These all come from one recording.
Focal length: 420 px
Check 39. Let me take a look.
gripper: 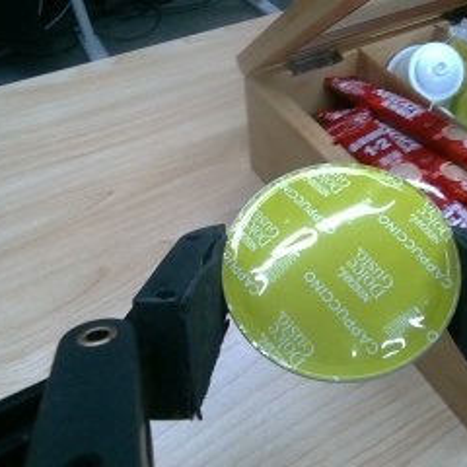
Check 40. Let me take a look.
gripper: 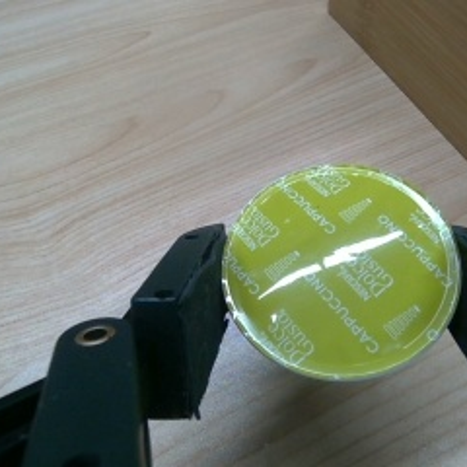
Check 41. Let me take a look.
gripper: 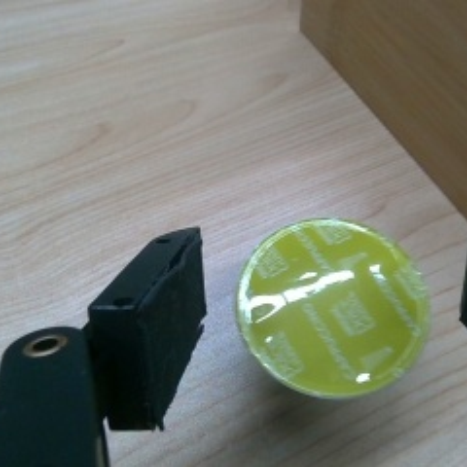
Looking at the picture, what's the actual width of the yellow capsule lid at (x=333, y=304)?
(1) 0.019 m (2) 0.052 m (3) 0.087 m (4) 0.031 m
2
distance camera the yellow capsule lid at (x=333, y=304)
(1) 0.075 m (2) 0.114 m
2
